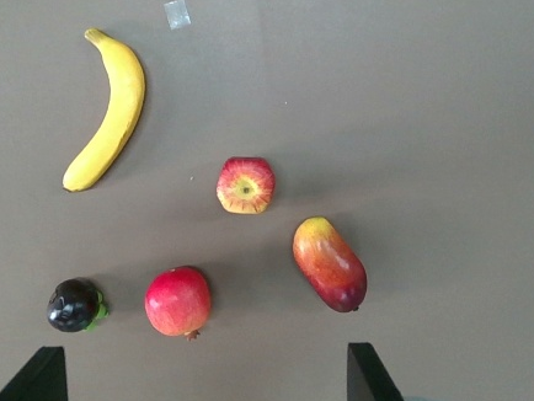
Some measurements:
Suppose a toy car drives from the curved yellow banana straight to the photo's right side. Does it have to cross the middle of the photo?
yes
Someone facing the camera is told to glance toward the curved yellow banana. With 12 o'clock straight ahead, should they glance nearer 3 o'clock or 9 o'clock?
3 o'clock
